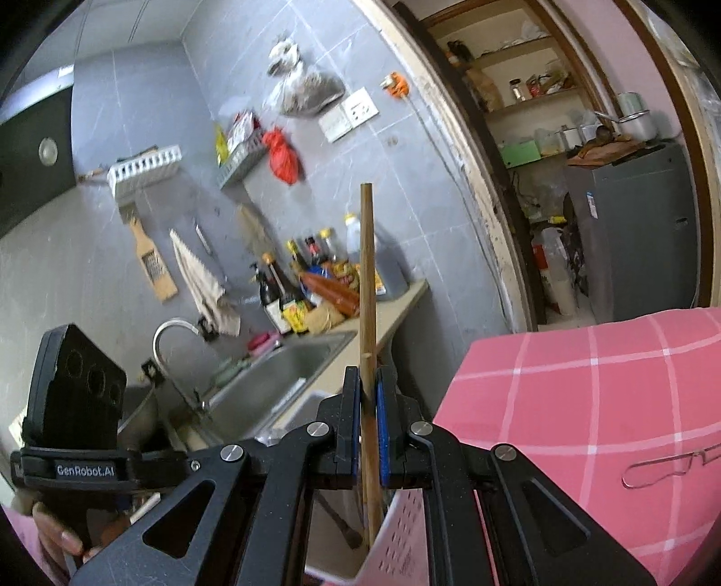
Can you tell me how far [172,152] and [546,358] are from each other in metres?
1.048

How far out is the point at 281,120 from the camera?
2.331 feet

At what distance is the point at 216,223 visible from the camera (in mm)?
854

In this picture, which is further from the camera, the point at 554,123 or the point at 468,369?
the point at 554,123

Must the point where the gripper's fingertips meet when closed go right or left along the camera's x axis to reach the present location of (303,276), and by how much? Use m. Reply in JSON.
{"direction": "left", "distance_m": 0.145}

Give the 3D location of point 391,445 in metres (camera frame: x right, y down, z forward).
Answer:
(0.009, 0.041, 0.074)

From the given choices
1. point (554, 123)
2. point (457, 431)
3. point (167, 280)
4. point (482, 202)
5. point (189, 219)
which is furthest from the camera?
point (554, 123)

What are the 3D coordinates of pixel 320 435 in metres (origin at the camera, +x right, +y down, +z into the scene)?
(-0.013, 0.039, 0.076)

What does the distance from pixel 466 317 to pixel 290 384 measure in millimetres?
566

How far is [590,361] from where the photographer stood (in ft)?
0.761

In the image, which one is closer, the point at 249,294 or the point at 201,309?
the point at 201,309

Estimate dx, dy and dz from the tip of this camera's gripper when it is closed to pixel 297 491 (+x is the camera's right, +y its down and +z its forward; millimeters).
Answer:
(-16, 8, -75)

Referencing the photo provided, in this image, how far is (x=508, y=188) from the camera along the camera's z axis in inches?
47.15

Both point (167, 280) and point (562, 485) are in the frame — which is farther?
point (167, 280)

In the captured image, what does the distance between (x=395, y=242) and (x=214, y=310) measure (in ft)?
1.863

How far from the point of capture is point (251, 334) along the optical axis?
2.964 ft

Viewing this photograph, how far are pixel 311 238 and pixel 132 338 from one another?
0.648 m

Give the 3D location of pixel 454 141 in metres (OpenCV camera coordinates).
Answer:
(0.212, -0.375, 0.537)

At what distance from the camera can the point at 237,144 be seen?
701 millimetres

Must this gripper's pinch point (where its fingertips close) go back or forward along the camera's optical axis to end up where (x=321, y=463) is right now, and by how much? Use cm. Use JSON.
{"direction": "back", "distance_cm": 5.9}

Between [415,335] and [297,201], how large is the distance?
0.583m

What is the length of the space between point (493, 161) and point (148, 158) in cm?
145.7

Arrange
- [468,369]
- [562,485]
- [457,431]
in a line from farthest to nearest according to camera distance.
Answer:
[468,369]
[457,431]
[562,485]

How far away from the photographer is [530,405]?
0.252m

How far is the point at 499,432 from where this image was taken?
251mm

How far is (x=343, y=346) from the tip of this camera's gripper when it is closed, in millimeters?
493

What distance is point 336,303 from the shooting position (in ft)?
2.366
